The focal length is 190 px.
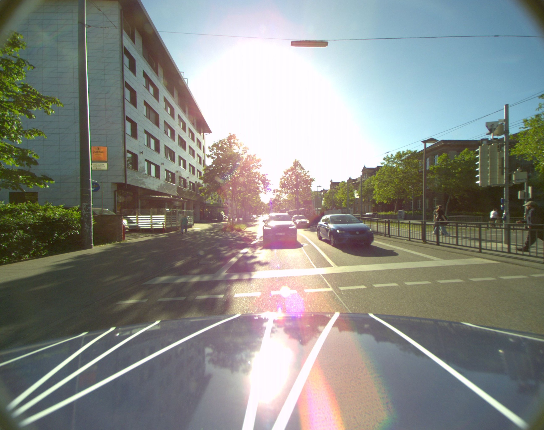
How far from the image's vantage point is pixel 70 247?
28.9ft

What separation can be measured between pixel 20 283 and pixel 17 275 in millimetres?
1049

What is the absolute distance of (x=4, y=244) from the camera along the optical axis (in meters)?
6.29

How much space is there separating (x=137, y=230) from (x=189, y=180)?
1723 cm

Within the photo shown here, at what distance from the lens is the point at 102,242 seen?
10403 millimetres

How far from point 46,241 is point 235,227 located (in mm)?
13488

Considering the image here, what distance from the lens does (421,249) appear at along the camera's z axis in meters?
7.96

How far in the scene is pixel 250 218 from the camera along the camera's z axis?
49.1m

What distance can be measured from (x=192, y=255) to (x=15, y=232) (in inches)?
228

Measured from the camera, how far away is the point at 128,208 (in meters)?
26.2

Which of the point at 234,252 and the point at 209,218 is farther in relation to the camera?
the point at 209,218

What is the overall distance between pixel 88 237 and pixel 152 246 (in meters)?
2.58

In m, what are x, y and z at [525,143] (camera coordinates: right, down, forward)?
(24.83, -7.22, 18.83)

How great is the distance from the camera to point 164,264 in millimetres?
6710

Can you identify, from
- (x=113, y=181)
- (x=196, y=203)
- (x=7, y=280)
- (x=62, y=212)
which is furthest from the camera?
(x=196, y=203)

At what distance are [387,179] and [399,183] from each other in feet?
10.9

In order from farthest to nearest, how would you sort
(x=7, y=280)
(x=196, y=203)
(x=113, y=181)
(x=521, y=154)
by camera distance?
(x=196, y=203), (x=521, y=154), (x=113, y=181), (x=7, y=280)

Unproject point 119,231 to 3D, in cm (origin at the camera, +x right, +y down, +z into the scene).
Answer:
(-885, 82, 1099)

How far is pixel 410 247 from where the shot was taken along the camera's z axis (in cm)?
839

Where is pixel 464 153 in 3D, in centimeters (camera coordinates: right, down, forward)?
(2883, -957, 2870)

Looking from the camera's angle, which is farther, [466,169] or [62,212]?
[466,169]

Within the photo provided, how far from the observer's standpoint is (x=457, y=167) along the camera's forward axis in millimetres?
30234

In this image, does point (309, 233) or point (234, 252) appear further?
point (309, 233)
